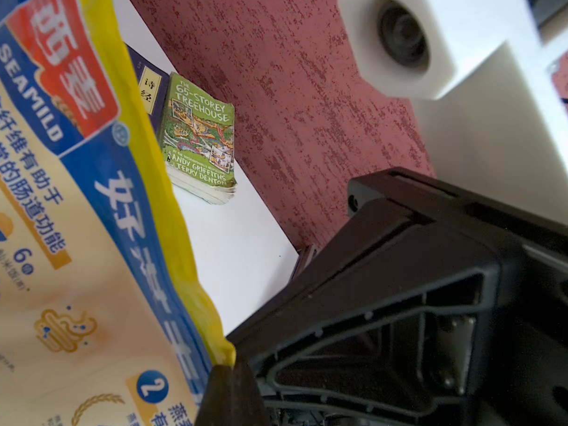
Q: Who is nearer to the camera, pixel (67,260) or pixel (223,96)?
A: Pixel (67,260)
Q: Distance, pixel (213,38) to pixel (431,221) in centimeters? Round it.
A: 61 cm
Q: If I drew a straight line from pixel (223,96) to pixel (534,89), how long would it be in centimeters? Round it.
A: 62 cm
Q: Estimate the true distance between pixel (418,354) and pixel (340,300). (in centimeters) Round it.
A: 3 cm
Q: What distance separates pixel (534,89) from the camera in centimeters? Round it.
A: 9 cm
